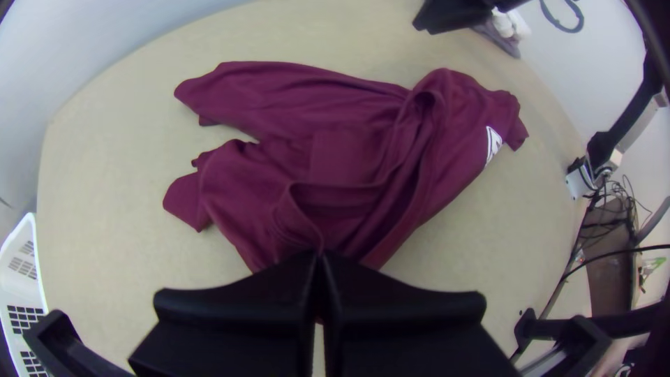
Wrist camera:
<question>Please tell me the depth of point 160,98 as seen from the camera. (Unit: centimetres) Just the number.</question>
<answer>27.4</answer>
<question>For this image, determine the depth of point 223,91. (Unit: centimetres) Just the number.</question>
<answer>25.6</answer>
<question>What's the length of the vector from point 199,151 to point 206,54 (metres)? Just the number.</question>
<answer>0.190</answer>
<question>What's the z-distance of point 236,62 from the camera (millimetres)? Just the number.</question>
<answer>268</answer>
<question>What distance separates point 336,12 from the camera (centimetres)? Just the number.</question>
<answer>37.4</answer>
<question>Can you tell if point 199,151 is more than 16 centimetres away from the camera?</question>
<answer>Yes</answer>
